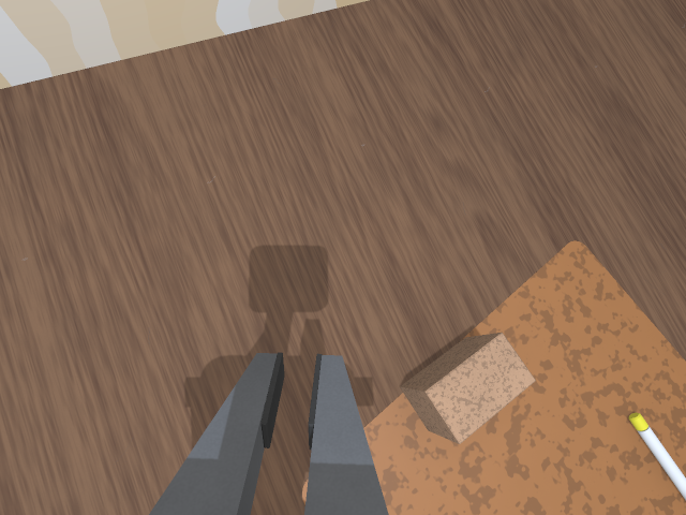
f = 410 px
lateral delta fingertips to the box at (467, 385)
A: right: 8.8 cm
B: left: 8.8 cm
A: right: 8.8 cm
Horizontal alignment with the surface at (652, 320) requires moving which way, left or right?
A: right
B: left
A: right
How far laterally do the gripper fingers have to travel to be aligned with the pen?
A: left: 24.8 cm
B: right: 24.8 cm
B: right: 24.8 cm
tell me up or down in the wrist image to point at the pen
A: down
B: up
A: down
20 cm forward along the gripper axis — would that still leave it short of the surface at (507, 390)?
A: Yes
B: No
B: No
